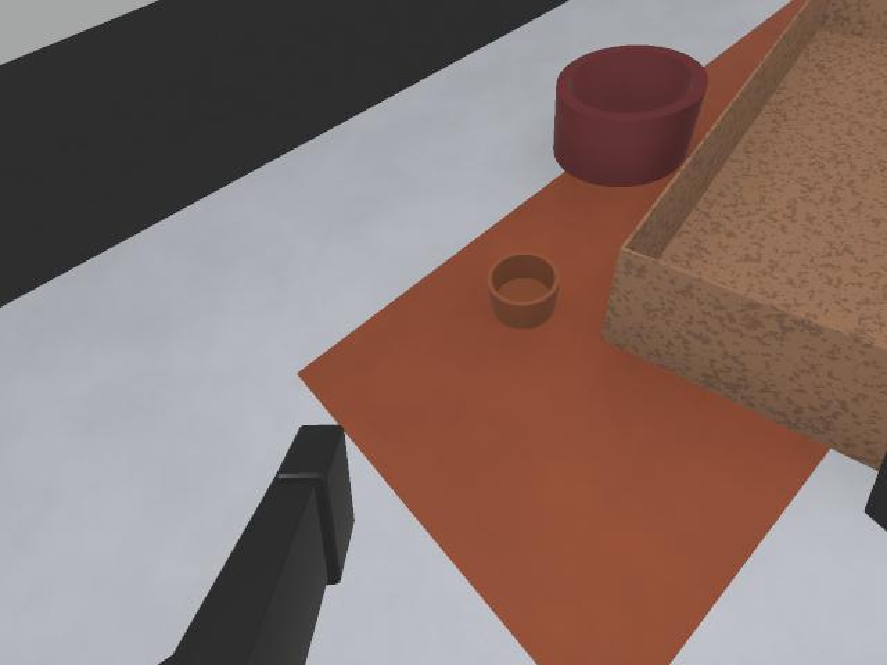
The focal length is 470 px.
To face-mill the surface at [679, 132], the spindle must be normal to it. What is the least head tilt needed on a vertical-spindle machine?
89 deg.
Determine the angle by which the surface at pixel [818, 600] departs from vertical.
90 deg.
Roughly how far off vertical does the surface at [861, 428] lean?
0 deg.
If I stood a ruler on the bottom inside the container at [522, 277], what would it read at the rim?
2 centimetres.
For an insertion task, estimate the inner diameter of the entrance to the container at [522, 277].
3 centimetres.
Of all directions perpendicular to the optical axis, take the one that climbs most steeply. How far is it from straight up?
54 deg.
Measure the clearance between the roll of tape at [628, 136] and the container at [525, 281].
9 centimetres.
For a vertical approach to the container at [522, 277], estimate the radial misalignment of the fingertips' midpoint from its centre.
14 centimetres.
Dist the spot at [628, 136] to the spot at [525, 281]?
11 centimetres.
